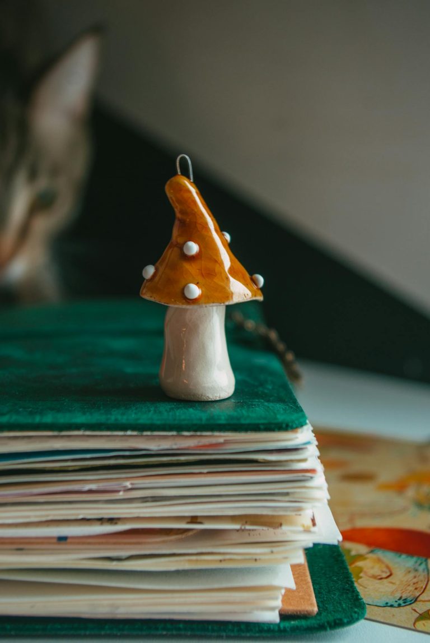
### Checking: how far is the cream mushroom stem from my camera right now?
approx. 190 millimetres

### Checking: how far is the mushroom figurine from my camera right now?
approx. 184 millimetres

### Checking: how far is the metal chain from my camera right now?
approx. 267 millimetres

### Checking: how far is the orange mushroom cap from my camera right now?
approx. 188 millimetres

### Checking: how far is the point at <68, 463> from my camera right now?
approx. 176 millimetres

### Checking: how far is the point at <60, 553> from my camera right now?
approx. 178 millimetres

